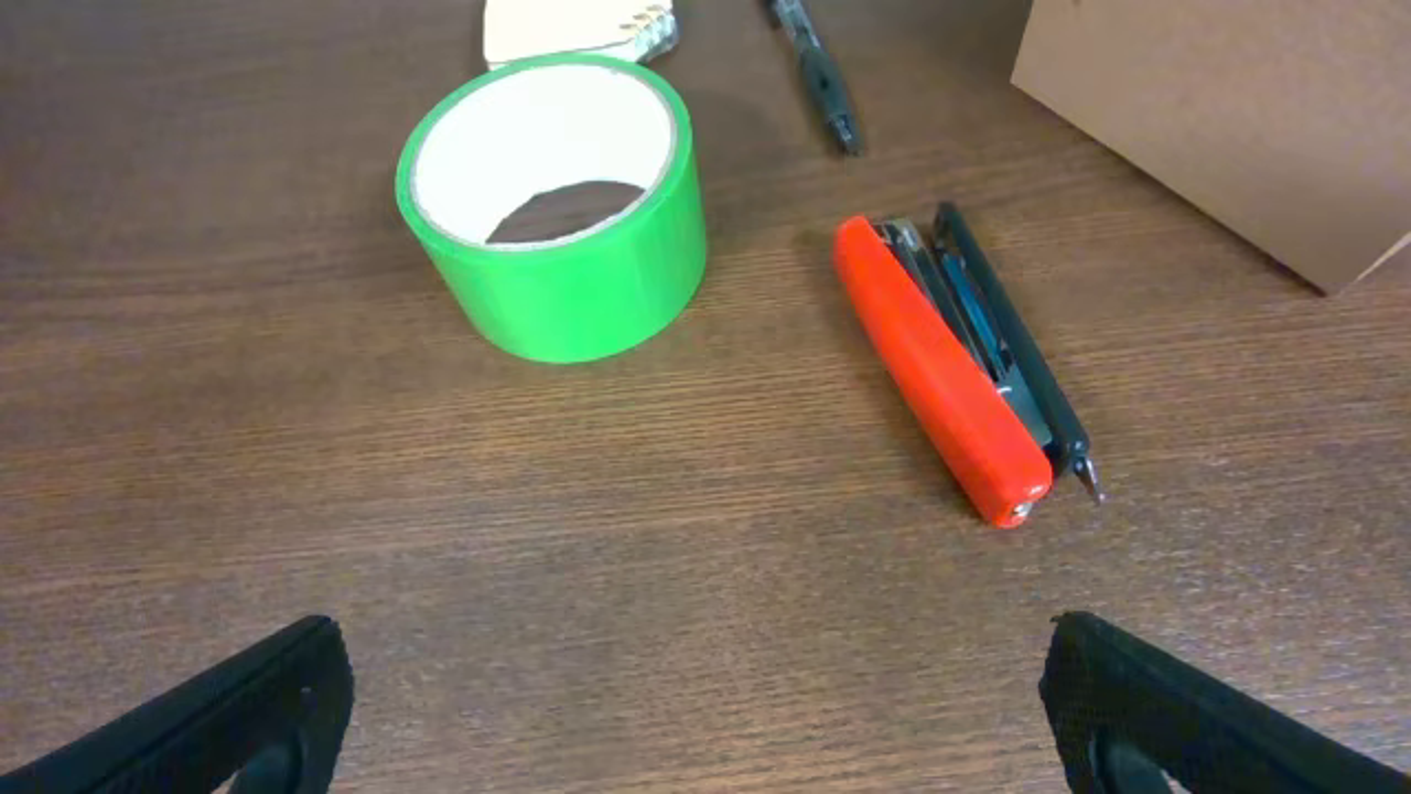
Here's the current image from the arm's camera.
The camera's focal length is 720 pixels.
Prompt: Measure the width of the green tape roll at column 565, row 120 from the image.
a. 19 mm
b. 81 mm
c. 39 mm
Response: b

